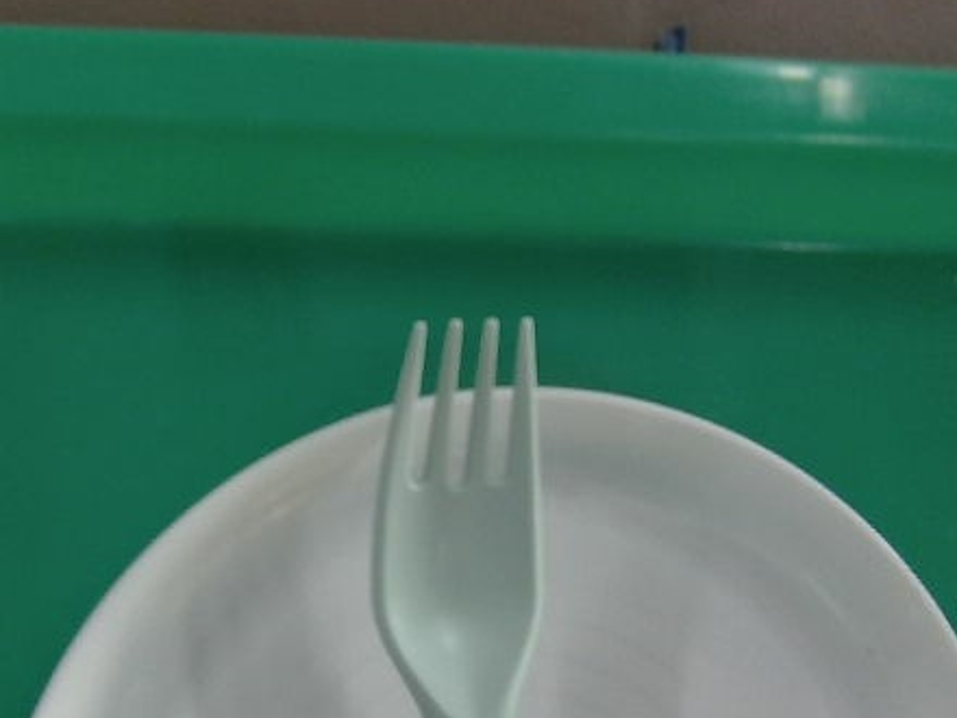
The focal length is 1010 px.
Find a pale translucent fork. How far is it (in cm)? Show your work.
Position in the image: (455, 568)
Edge pixels: (383, 640), (531, 640)
Apparent size = 531 − 383 = 148 px
Real size ≈ 2.4 cm
Distance from the camera = focal length × real size ÷ apparent size = 1010 × 2.4 ÷ 148 = 16.4 cm
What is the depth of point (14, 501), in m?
0.19
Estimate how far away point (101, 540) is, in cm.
19.1
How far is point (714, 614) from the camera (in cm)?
19.6
